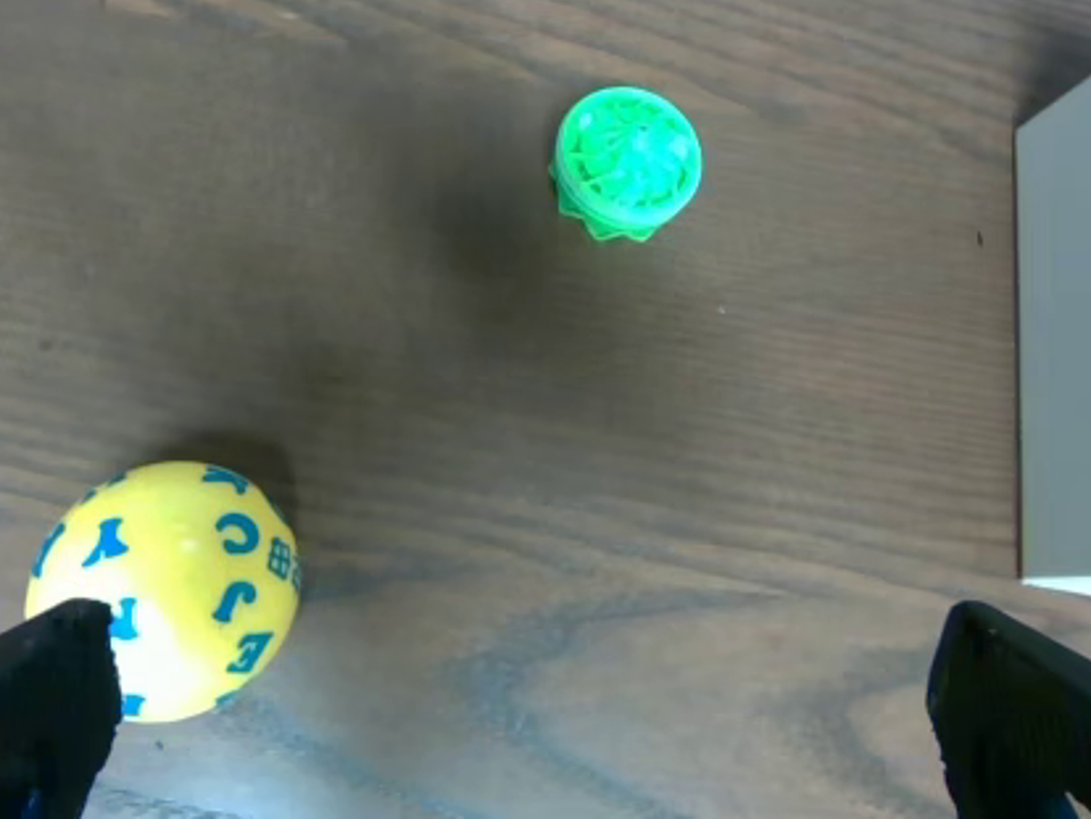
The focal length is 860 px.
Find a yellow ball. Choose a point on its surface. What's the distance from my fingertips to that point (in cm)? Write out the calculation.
Where the fingertips would meet: pixel (502, 648), depth ≈ 9.5 cm
Yellow ball: pixel (169, 546), depth ≈ 20.2 cm
Ahead = object depth − fingertip depth = 20.2 − 9.5 = 10.7 cm
Right of the fingertips ≈ -8.0 cm
Down from the fingertips ≈ 1.4 cm
Total distance = √(ahead² + right² + down²) = √(10.7² + (-8.0)² + 1.4²) = 13.4 cm
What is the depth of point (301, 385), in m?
0.279
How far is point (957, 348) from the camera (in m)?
0.323
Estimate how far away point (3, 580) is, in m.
0.249
